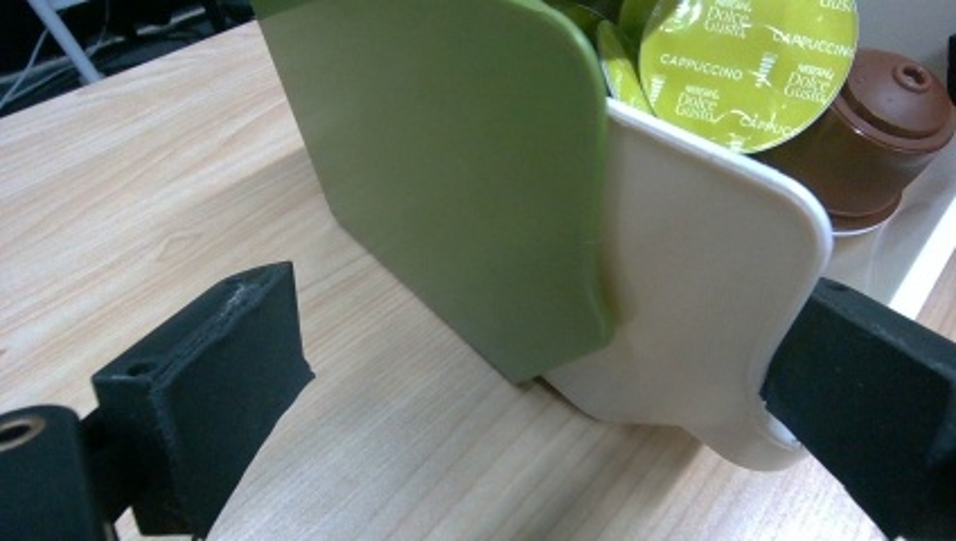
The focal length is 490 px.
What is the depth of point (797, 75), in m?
0.125
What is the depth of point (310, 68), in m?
0.151
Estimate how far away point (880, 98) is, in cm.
12.6
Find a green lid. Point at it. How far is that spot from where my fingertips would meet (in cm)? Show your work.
Where the fingertips would meet: at (519, 303), depth ≈ 11.4 cm
Green lid: at (745, 59), depth ≈ 12.6 cm
Ahead = object depth - fingertip depth = 12.6 - 11.4 = 1.2 cm
Right of the fingertips ≈ 6.0 cm
Down from the fingertips ≈ -6.2 cm
Straight-line distance = √(ahead² + right² + down²) = √(1.2² + 6.0² + (-6.2)²) = 8.7 cm
